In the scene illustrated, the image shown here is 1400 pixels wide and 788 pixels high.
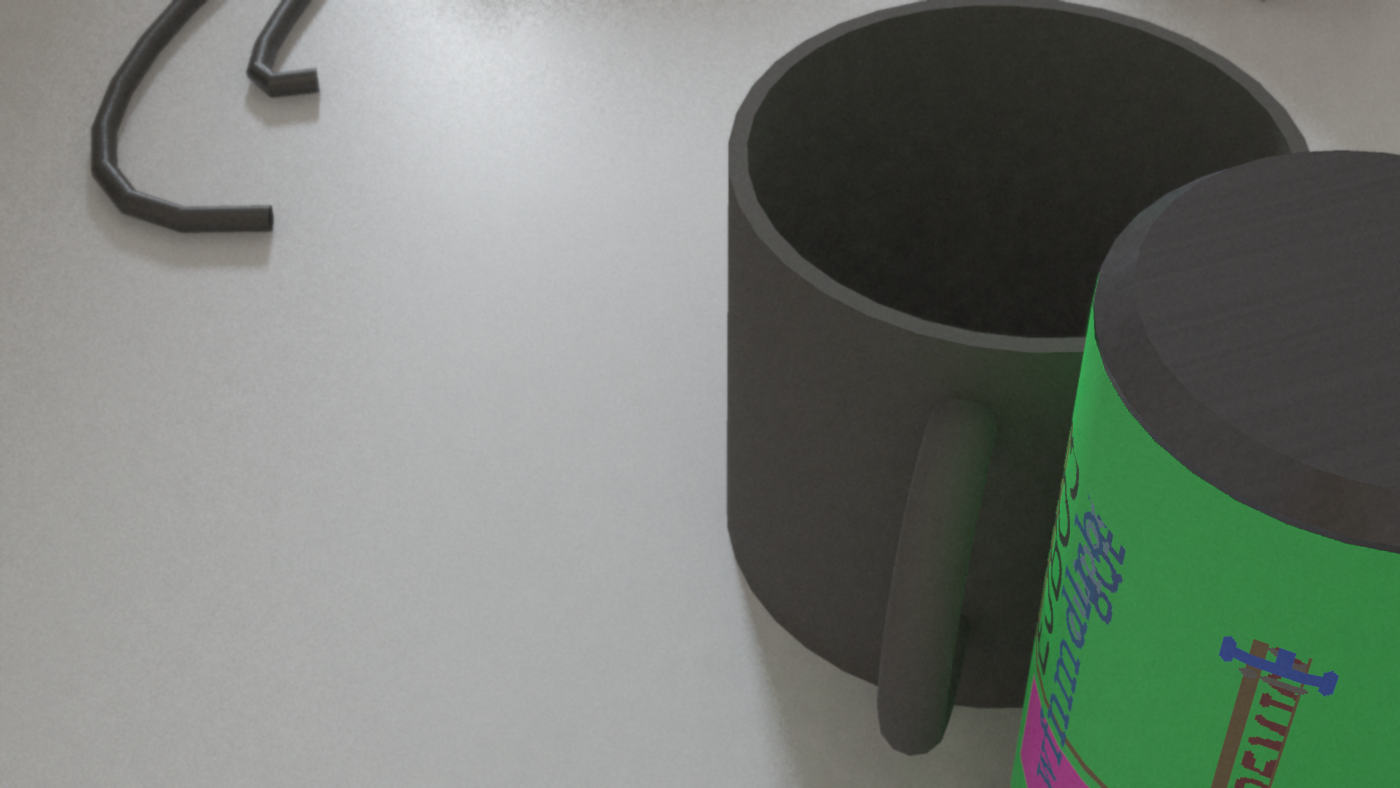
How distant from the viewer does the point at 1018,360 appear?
0.925 feet

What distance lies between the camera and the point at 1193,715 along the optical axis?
0.234 meters

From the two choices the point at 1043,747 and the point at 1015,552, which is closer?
the point at 1043,747

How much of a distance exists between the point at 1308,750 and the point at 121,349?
258mm

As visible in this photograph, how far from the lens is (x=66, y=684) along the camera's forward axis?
0.341 metres

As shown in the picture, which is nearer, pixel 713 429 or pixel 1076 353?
pixel 1076 353

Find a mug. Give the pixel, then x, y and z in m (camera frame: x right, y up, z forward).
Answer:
(957, 227), at (0.048, 0.031, 0.377)

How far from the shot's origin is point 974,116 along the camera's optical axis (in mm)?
360

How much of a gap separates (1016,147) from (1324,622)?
16.5 cm

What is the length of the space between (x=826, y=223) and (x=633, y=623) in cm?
8.0

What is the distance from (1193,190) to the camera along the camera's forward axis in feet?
0.786

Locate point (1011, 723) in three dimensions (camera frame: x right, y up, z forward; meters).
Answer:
(0.052, -0.055, 0.334)

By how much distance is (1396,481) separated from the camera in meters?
0.205

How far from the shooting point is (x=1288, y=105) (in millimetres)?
459

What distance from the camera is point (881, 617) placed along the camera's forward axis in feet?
1.074

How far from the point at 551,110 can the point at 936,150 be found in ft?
0.407

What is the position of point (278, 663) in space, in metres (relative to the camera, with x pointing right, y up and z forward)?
(-0.072, -0.046, 0.344)
